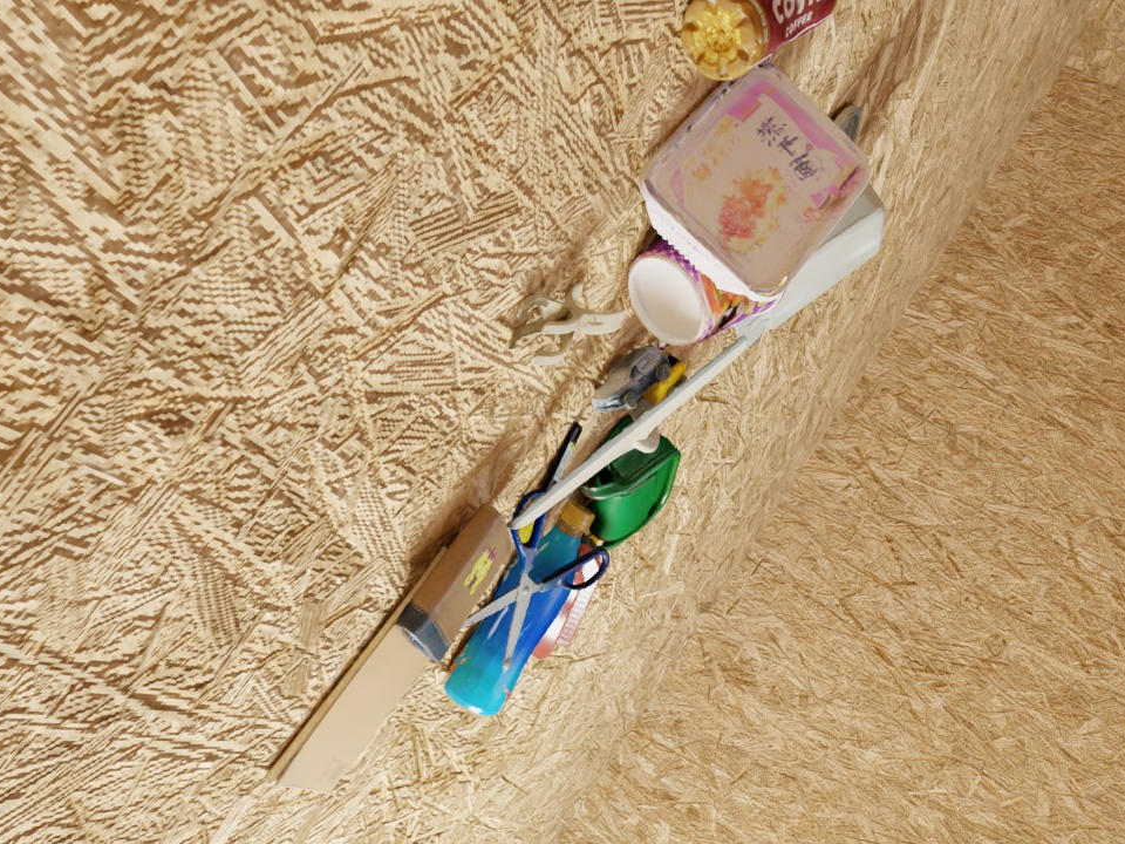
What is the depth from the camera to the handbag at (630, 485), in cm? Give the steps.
Opposite edges: (591, 523), (681, 459)
True span parallel to the image plane ~ 11.4 cm
Span in the image = sqrt((681 - 591)**2 + (523 - 459)**2) = 110 px
Focal length ~ 1080 px
Depth = focal length * true span / span in the image = 1080 * 11.4 / 110 = 111.9 cm
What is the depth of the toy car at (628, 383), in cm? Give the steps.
Opposite edges: (596, 412), (663, 349)
True span parallel to the image plane ~ 8.2 cm
Span in the image = sqrt((663 - 596)**2 + (412 - 349)**2) = 92 px
Depth = focal length * true span / span in the image = 1080 * 8.2 / 92 = 96.3 cm
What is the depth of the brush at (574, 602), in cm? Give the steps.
Opposite edges: (590, 545), (538, 659)
True span parallel to the image plane ~ 12.8 cm
Span in the image = sqrt((590 - 538)**2 + (659 - 545)**2) = 125 px
Depth = focal length * true span / span in the image = 1080 * 12.8 / 125 = 110.6 cm
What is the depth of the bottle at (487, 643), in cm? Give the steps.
Opposite edges: (585, 507), (463, 707)
True span parallel to the image plane ~ 22.5 cm
Span in the image = sqrt((585 - 463)**2 + (707 - 507)**2) = 234 px
Depth = focal length * true span / span in the image = 1080 * 22.5 / 234 = 103.8 cm
